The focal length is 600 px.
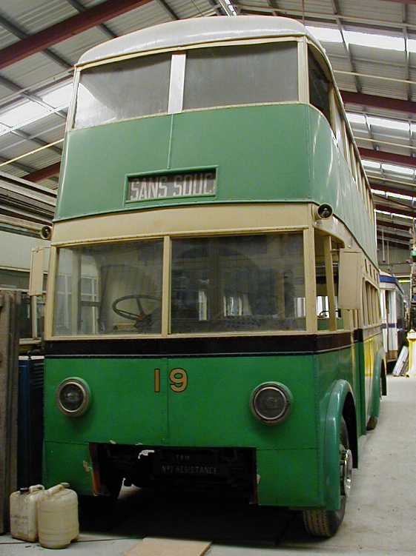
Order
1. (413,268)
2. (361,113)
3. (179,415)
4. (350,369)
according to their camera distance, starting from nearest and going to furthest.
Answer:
1. (179,415)
2. (350,369)
3. (361,113)
4. (413,268)

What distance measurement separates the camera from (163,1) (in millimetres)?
13180

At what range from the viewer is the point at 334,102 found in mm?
5527

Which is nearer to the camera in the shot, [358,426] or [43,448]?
[43,448]

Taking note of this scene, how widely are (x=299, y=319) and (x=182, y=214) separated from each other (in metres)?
1.14

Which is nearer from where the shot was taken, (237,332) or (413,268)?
(237,332)

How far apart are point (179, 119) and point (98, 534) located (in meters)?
3.20

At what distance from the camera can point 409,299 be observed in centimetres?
2678

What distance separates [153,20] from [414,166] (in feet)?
34.1

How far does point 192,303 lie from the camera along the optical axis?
4.27 metres

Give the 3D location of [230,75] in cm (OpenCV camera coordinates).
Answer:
(17, -159, 469)

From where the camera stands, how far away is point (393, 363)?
67.5ft

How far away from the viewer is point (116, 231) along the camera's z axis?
177 inches

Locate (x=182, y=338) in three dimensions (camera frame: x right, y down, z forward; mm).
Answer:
(-177, 426, 4195)

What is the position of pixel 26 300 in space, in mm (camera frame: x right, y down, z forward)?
(-2472, 313, 8141)

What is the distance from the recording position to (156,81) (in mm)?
4836

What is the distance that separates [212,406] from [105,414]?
80 cm

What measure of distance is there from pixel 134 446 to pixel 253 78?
2.93 m

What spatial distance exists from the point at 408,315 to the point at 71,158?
21172 millimetres

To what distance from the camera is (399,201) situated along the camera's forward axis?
26.9 metres

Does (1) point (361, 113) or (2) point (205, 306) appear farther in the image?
(1) point (361, 113)

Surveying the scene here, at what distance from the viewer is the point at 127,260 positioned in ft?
14.7

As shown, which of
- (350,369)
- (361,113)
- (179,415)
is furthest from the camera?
(361,113)
